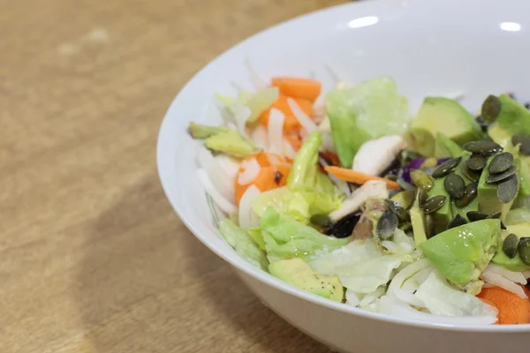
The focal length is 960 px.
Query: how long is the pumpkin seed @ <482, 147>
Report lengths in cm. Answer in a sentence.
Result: The maximum extent of the pumpkin seed @ <482, 147> is roughly 1.4 cm.
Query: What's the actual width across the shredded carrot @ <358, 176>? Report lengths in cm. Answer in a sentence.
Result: To fit around the shredded carrot @ <358, 176>, the fingers should spread 0.4 cm.
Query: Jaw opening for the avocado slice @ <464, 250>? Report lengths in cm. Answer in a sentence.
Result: To grasp the avocado slice @ <464, 250>, the gripper must open about 2.5 cm.
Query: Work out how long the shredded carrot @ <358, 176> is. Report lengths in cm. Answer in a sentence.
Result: The real-world length of the shredded carrot @ <358, 176> comes to approximately 3.0 cm.
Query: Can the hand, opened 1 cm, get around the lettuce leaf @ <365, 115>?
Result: Nope
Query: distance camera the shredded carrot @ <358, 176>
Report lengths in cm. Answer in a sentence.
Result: Looking through the camera, the shredded carrot @ <358, 176> is about 37.2 cm away.
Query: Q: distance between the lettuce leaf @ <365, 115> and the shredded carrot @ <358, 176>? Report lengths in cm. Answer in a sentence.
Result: The 3D distance between the lettuce leaf @ <365, 115> and the shredded carrot @ <358, 176> comes to 4.2 cm.
